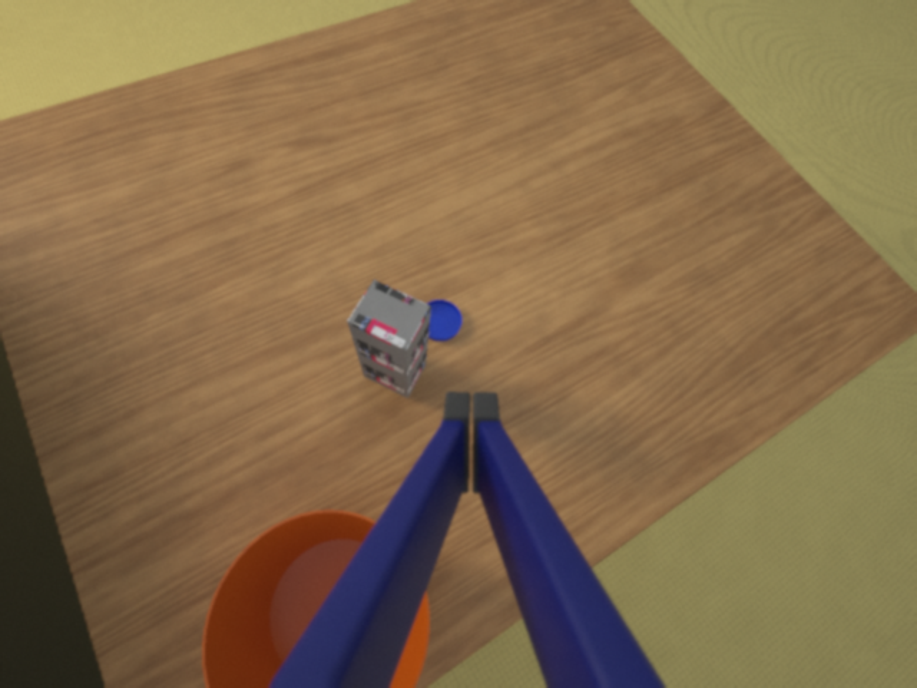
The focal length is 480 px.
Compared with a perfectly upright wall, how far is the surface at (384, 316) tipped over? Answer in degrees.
~90 degrees
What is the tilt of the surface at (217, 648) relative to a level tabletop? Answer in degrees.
~82 degrees
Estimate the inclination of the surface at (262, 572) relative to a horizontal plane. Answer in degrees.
~75 degrees
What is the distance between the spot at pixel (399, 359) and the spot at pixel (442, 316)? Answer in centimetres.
~15.5 cm
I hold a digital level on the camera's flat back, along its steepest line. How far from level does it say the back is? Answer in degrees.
~22 degrees
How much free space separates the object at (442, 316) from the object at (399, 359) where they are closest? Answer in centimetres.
~2.8 cm
